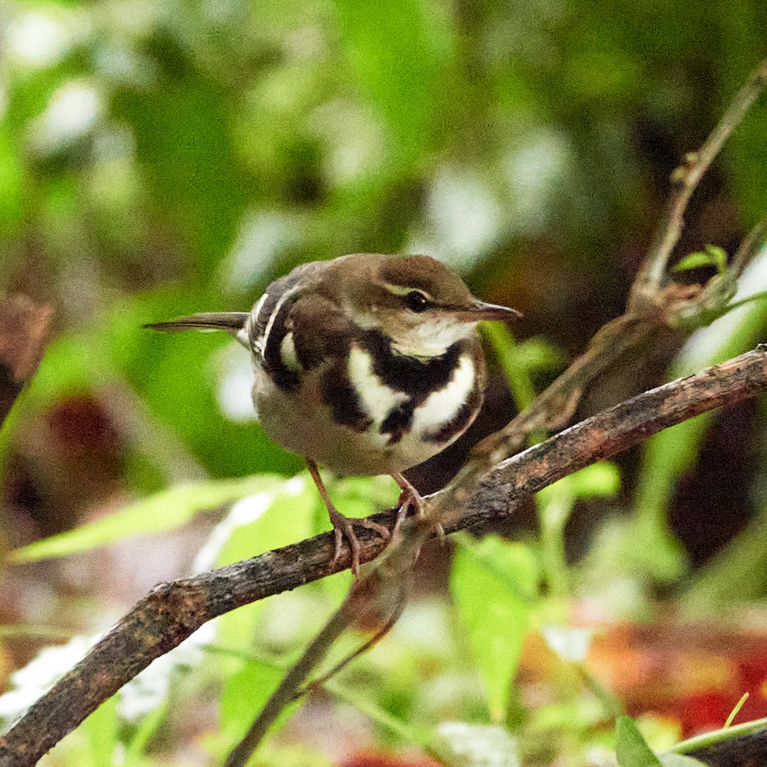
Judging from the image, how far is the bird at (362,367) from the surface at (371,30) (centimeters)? 24 centimeters.
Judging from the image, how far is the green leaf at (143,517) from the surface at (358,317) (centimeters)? 9 centimeters.
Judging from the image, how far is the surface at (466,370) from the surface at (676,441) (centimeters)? 20 centimeters.
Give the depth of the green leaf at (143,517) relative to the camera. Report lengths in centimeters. 40 centimeters.
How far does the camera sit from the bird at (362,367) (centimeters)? 37 centimeters.
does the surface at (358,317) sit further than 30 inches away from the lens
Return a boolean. False
